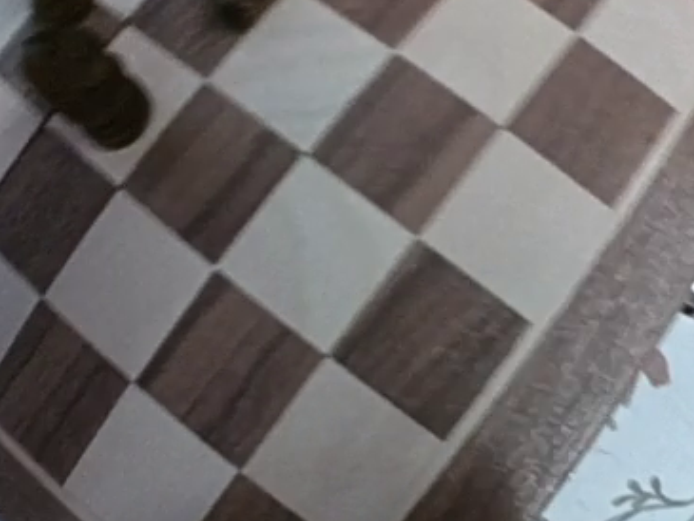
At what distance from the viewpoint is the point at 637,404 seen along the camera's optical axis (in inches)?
5.80

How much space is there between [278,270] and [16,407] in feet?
0.23

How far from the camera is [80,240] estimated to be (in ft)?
0.46

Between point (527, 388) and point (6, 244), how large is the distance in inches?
4.82

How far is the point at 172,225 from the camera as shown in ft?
0.45

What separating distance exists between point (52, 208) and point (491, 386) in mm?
106

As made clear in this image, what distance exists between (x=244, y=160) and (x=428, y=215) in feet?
0.14

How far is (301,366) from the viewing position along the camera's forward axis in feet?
0.43

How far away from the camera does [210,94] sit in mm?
142

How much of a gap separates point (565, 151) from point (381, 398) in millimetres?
66

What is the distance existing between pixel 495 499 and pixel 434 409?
0.02 metres

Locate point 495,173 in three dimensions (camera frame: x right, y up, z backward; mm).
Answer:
(31, 18, -134)

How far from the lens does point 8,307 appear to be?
0.454 feet

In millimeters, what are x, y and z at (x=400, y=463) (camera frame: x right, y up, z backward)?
(10, -41, -127)

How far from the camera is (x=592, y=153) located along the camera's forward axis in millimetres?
133

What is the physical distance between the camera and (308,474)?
0.13 metres

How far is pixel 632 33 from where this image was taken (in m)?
0.14

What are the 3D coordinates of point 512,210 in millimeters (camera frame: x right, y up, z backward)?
(35, 11, -133)
